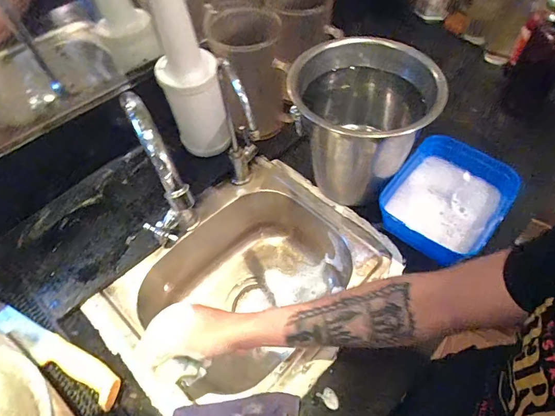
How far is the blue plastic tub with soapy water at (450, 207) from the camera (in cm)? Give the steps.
Edges: (479, 150), (414, 249)
Real size ~ 19.1 cm
Apparent size = sqrt((479 - 414)**2 + (249 - 150)**2) = 118 px
Focal length ~ 380 px
Depth = focal length * real size / apparent size = 380 * 19.1 / 118 = 61.5 cm
